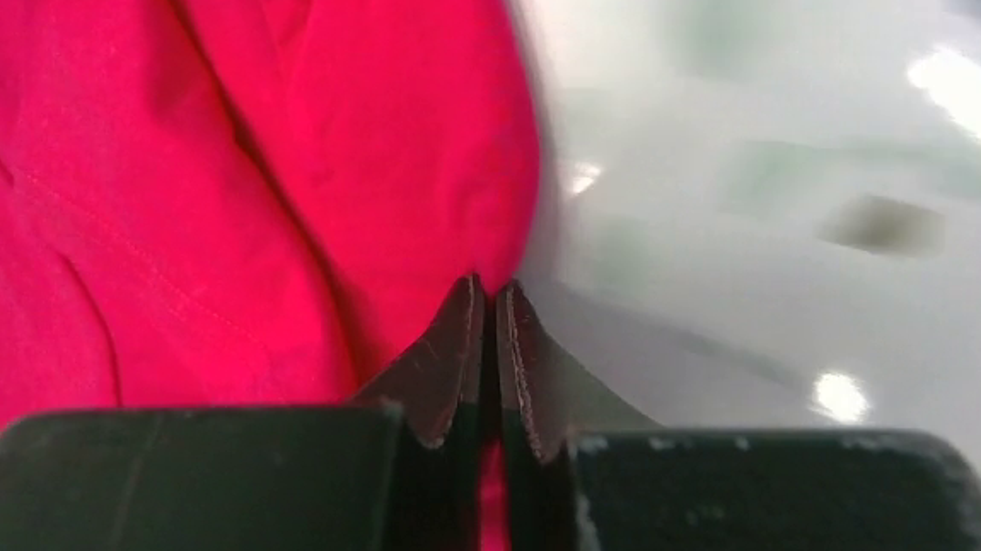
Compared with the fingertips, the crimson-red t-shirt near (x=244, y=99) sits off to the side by 6.1 centimetres left.
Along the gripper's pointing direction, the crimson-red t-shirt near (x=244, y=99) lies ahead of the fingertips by 4.4 centimetres.
